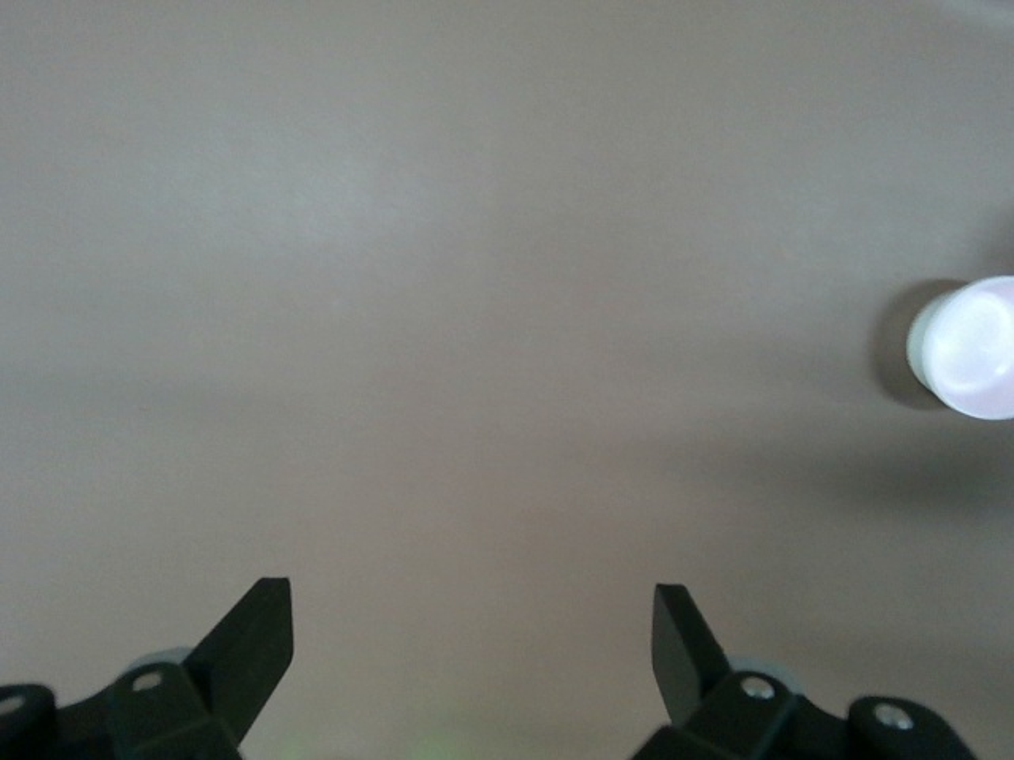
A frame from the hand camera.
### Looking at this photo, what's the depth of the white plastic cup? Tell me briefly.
541 millimeters or so.

